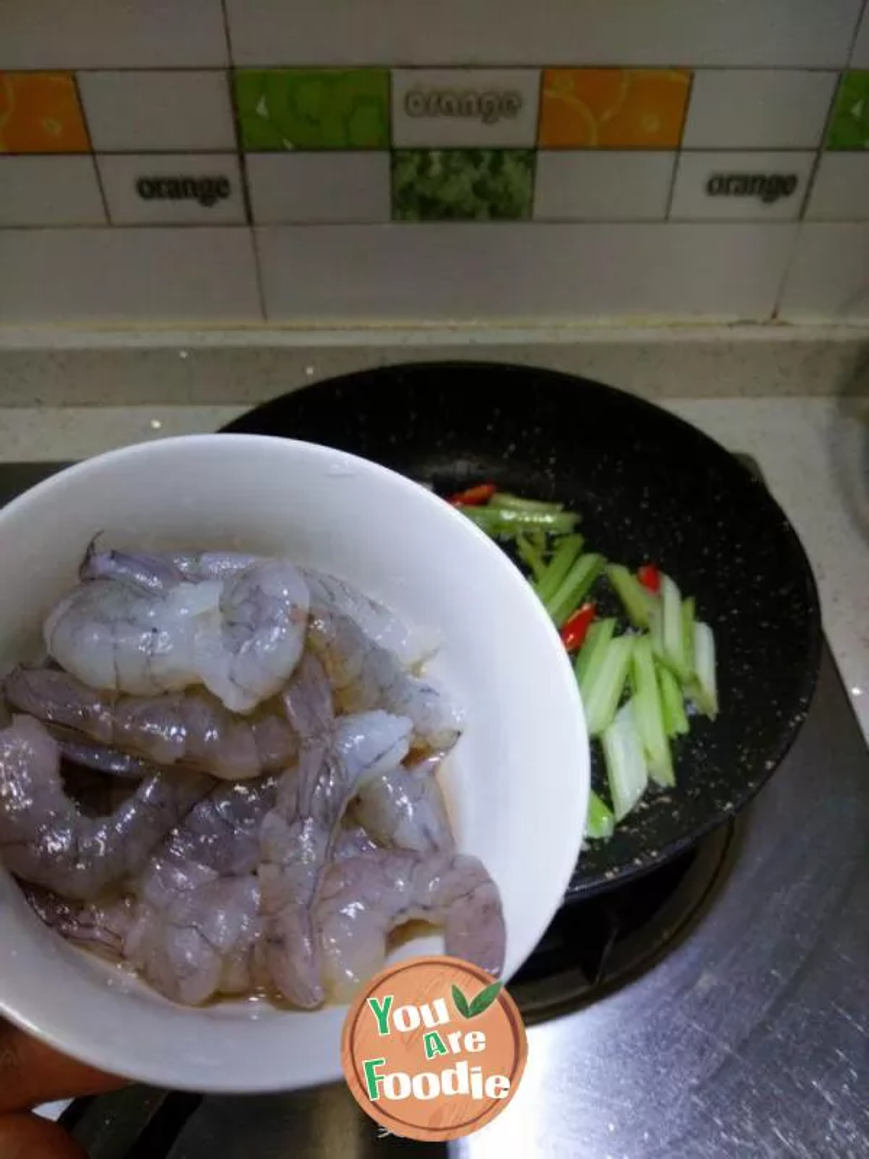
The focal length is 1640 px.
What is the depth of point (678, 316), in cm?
75.1
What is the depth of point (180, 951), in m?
0.436
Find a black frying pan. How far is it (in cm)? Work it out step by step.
Location: (627, 523)
Edge pixels: (432, 367), (792, 736)
Size in pixels = sqrt((792 - 432)^2 + (736 - 367)^2) = 516 px
Physical size ≈ 21.8 cm
Distance = focal length * physical size / size in pixels = 1640 * 21.8 / 516 = 69.3 cm
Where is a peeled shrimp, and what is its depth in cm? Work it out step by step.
Location: (315, 823)
Edge pixels: (280, 988), (320, 667)
Size in pixels = sqrt((320 - 280)^2 + (988 - 667)^2) = 323 px
Physical size ≈ 8.8 cm
Distance = focal length * physical size / size in pixels = 1640 * 8.8 / 323 = 44.7 cm
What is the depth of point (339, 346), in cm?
74.3
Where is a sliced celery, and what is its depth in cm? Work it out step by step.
Location: (651, 713)
Edge pixels: (639, 636), (662, 784)
Size in pixels = sqrt((662 - 639)^2 + (784 - 636)^2) = 150 px
Physical size ≈ 5.8 cm
Distance = focal length * physical size / size in pixels = 1640 * 5.8 / 150 = 63.4 cm
